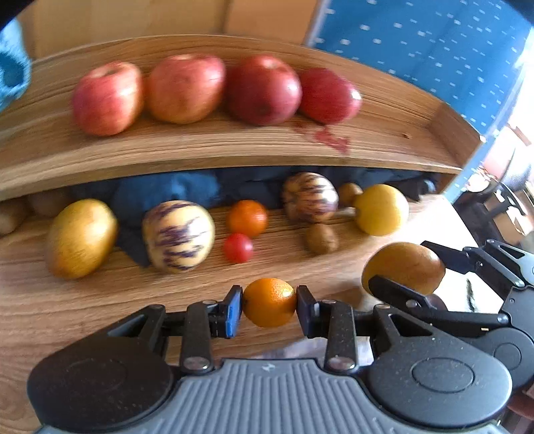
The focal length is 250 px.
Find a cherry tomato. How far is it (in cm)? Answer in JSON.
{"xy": [238, 247], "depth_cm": 19.2}
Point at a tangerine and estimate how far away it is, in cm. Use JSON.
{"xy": [269, 300], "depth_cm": 12.8}
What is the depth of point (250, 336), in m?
0.169
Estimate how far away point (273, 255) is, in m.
0.214
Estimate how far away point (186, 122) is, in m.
0.179
